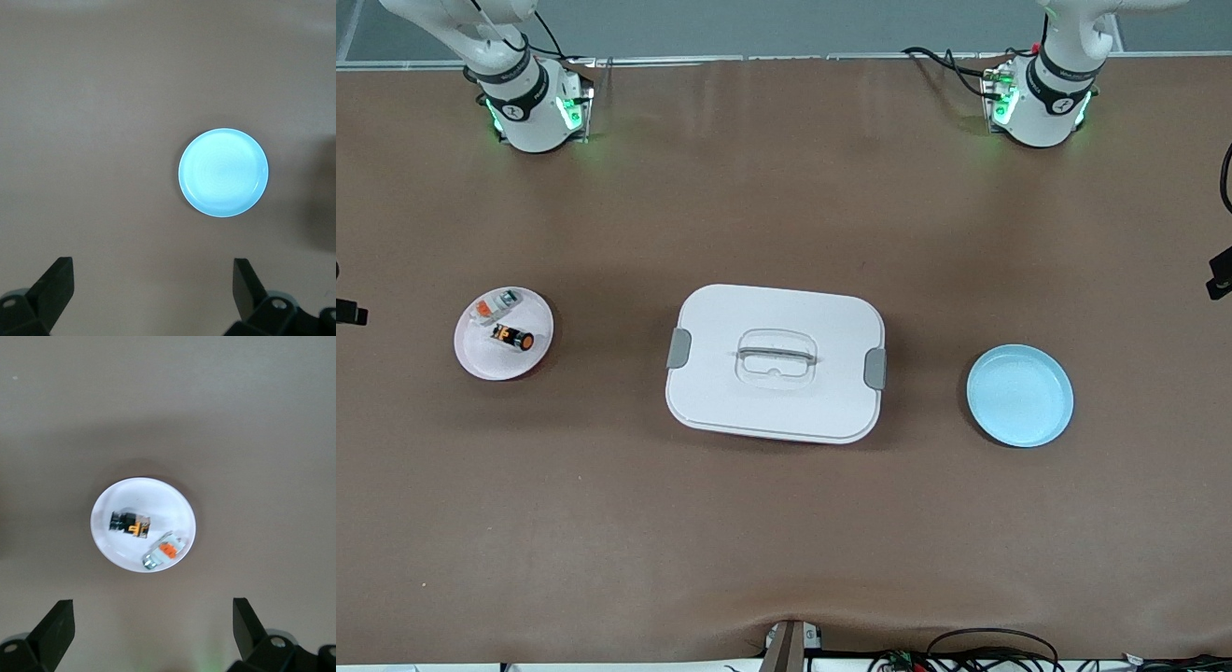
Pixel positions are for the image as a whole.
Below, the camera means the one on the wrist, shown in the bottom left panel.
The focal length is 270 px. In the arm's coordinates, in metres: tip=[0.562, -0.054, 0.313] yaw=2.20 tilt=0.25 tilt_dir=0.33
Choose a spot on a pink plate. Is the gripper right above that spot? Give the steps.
Pink plate: pixel (180, 511)
Spot straight below the gripper: (176, 474)
Offset right in the picture ≈ 0.007 m
Offset up in the picture ≈ -0.065 m
Picture right, in the arm's axes = (cos(yaw), sin(yaw)) = (cos(2.20), sin(2.20)) = (-0.589, 0.808)
Picture up, in the arm's axes = (-sin(yaw), cos(yaw)) = (-0.808, -0.589)
Move = offset right × picture right + offset up × picture up = 0.007 × (-0.589, 0.808) + (-0.065) × (-0.808, -0.589) = (0.048, 0.044) m
New position = tip + move = (0.562, -0.054) + (0.048, 0.044) = (0.610, -0.010) m
Length of the move = √(0.048² + 0.044²) = 0.065 m
Lined up (within 0.02 m)? 0.065 ≥ 0.02, so no
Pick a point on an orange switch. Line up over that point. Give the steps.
Orange switch: pixel (128, 523)
Spot straight below the gripper: (176, 474)
Offset right in the picture ≈ -0.080 m
Offset up in the picture ≈ -0.076 m
Picture right, in the arm's axes = (cos(yaw), sin(yaw)) = (cos(2.20), sin(2.20)) = (-0.589, 0.808)
Picture up, in the arm's axes = (-sin(yaw), cos(yaw)) = (-0.808, -0.589)
Move = offset right × picture right + offset up × picture up = -0.080 × (-0.589, 0.808) + (-0.076) × (-0.808, -0.589) = (0.109, -0.020) m
New position = tip + move = (0.562, -0.054) + (0.109, -0.020) = (0.671, -0.074) m
Length of the move = √(0.109² + (-0.020)²) = 0.111 m
Lined up before moving (within 0.02 m)? 0.111 ≥ 0.02, so no
